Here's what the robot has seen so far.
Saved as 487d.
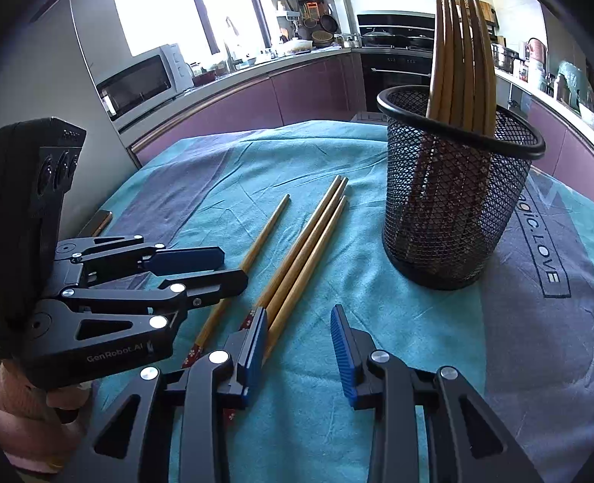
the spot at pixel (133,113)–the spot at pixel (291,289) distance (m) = 0.838
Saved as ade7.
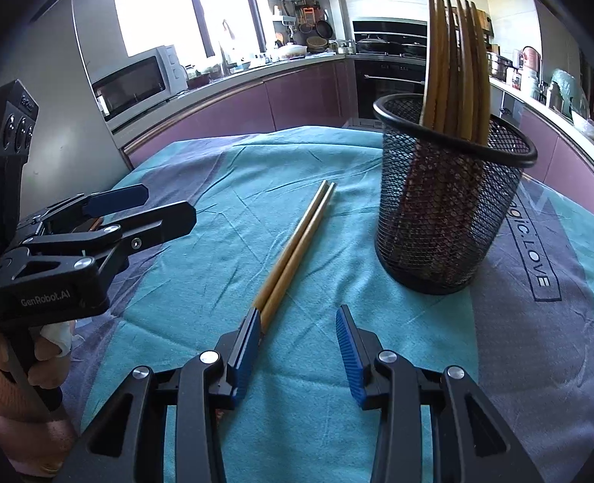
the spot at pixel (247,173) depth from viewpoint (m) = 0.243
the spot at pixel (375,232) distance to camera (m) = 0.157
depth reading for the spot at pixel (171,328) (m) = 0.130
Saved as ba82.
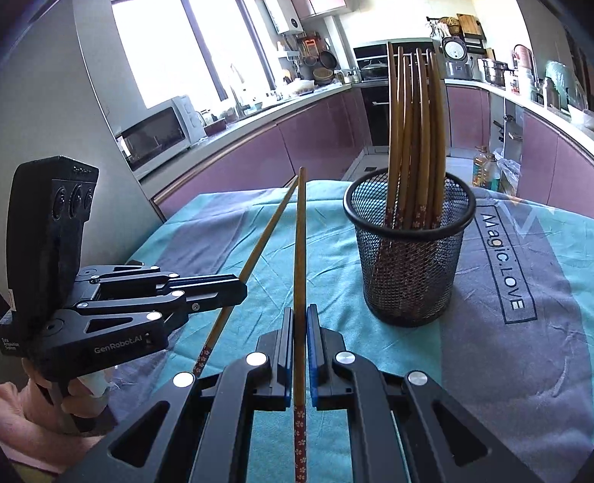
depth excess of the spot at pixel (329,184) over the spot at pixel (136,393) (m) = 0.181
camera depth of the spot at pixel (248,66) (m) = 1.658
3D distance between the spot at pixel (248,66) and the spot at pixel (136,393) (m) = 2.322
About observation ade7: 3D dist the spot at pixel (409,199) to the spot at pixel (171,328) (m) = 0.158
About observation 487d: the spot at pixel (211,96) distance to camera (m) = 0.641
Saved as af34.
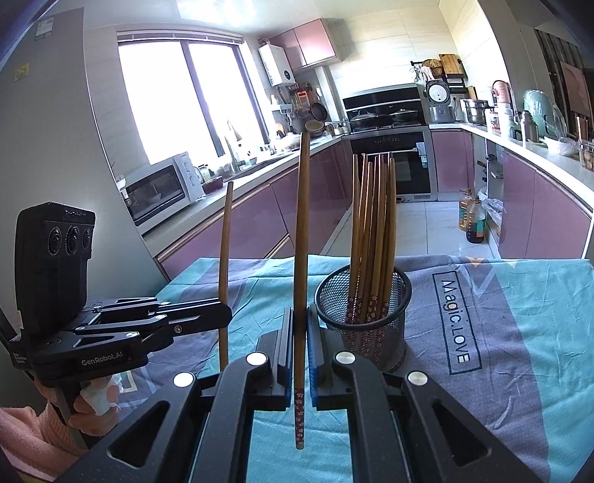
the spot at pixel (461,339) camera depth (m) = 0.193
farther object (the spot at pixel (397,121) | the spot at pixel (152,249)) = spot at pixel (397,121)
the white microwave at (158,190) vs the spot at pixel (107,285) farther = white microwave at (158,190)
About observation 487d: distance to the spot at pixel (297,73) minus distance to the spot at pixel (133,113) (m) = 0.468
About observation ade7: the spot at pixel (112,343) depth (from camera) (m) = 0.125
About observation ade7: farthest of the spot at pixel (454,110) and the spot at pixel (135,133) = spot at pixel (135,133)
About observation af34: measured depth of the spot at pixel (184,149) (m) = 1.422
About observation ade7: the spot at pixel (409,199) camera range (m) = 0.099
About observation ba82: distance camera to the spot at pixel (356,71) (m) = 1.941
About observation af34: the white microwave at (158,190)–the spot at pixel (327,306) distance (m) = 0.888
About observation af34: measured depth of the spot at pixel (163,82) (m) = 1.189
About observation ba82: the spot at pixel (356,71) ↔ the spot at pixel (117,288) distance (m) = 2.690
